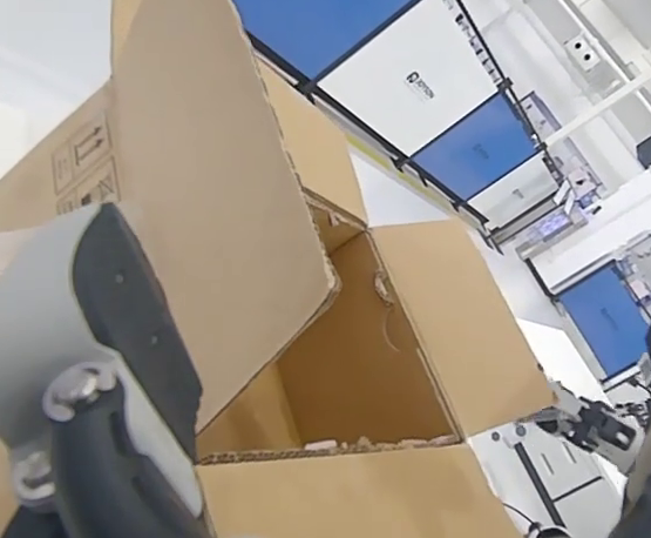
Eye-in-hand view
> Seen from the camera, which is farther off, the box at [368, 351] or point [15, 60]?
Point [15, 60] is further.
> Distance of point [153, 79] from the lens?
It's 0.28 m away.
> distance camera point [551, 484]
Maybe 2.91 m.
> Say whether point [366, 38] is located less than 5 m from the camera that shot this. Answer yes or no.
yes
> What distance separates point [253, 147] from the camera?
About 0.20 m from the camera.
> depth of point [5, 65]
I'd estimate 1.54 m.
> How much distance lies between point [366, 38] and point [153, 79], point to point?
Straight line: 3.10 m.
